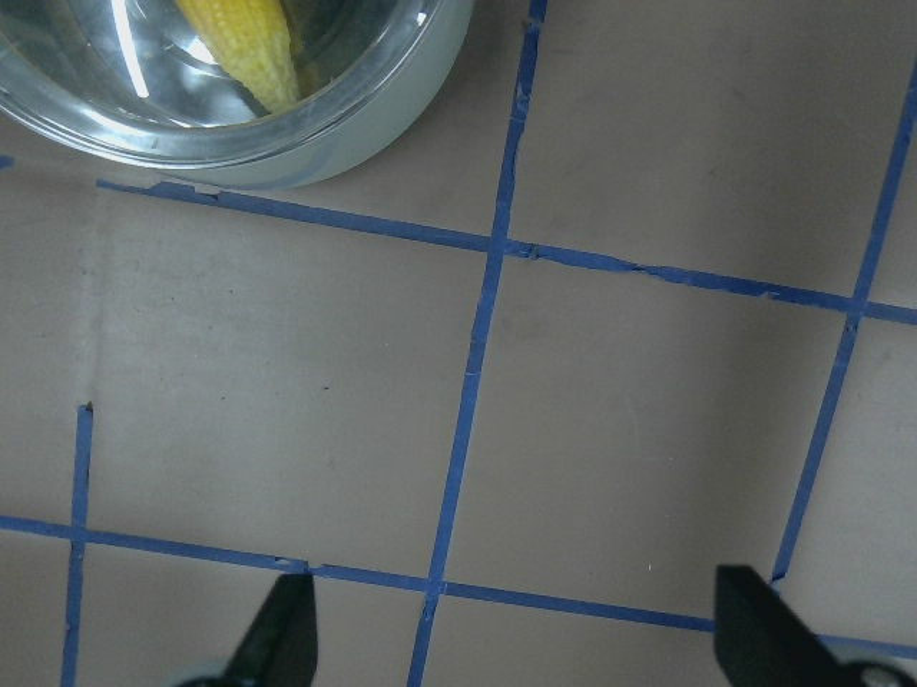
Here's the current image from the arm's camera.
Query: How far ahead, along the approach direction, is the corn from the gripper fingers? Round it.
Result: Approximately 7 inches.
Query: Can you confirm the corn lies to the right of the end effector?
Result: No.
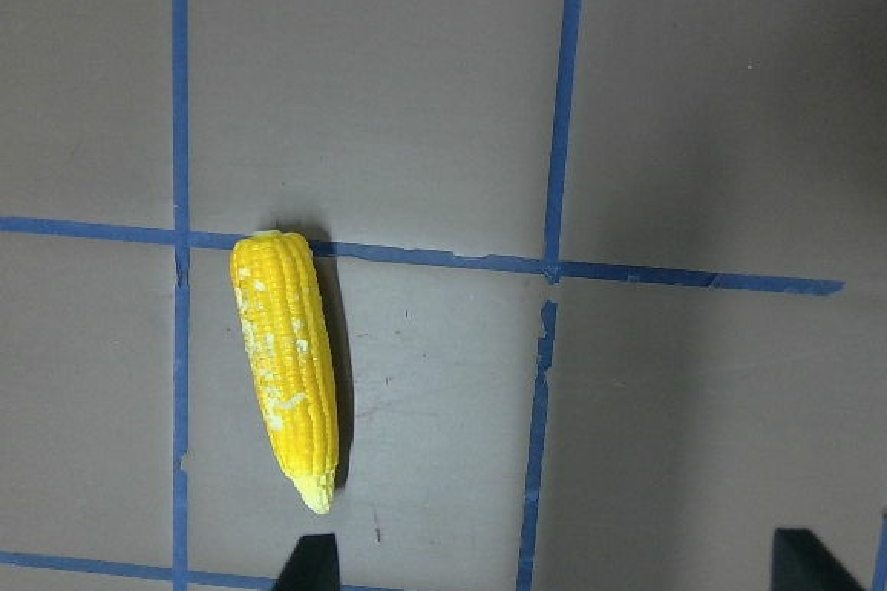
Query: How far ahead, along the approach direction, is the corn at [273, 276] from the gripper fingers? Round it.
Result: Approximately 10 inches.
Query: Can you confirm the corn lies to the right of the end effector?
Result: No.
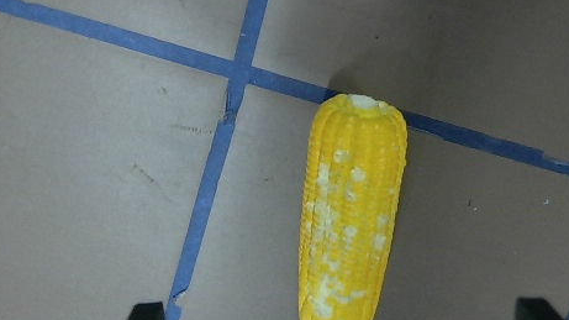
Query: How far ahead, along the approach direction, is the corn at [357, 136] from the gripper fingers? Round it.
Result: Approximately 4 inches.
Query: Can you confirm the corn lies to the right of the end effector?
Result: Yes.
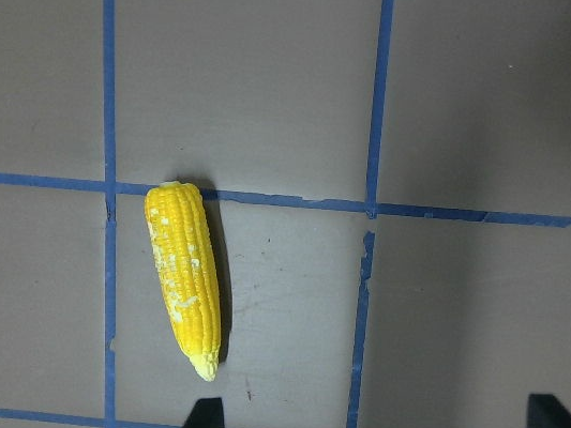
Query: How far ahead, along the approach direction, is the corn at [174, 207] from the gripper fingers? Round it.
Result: Approximately 10 inches.
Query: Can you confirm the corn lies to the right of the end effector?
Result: No.
